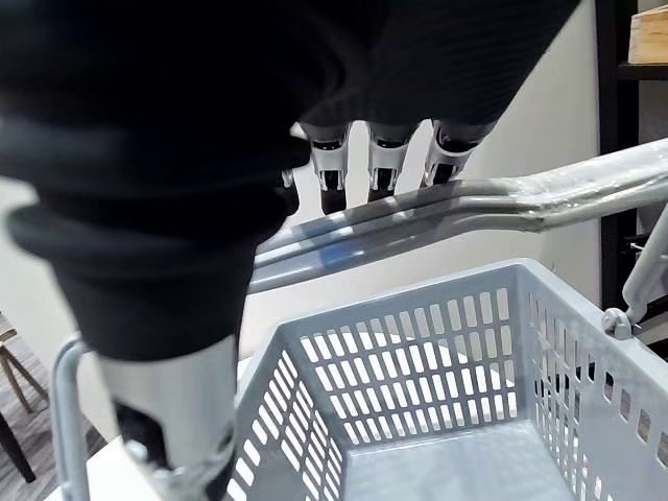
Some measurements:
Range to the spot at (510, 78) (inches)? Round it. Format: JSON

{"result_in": 3}

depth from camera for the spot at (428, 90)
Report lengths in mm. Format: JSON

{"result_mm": 70}

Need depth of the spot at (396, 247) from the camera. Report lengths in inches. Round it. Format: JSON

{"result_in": 4}

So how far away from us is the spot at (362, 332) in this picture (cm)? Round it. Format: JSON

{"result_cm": 33}

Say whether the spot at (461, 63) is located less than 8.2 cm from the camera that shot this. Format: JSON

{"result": true}

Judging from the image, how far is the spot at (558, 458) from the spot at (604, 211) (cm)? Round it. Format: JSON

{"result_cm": 30}

